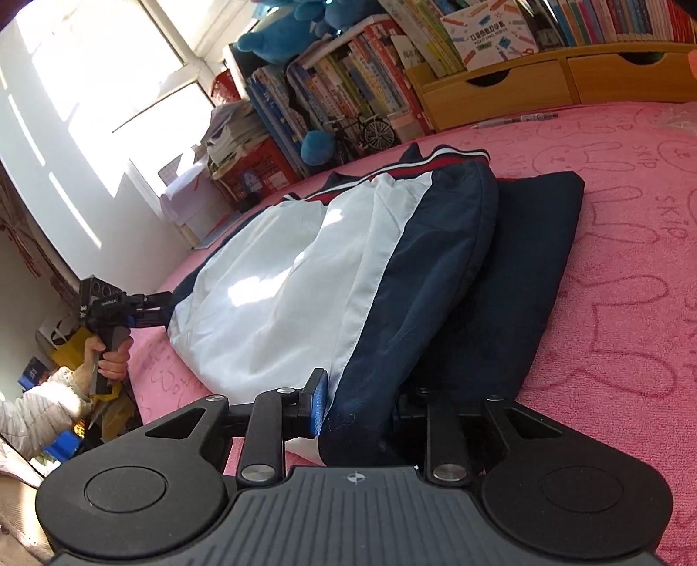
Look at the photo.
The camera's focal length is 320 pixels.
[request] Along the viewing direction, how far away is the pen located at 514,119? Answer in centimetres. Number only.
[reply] 36.8
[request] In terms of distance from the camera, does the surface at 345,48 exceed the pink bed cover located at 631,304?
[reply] Yes
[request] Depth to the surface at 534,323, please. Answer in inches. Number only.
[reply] 5.5
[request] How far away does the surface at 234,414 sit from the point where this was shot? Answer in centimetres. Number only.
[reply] 8.6
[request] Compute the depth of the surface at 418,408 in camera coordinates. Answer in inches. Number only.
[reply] 3.6
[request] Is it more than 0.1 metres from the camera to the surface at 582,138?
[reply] Yes
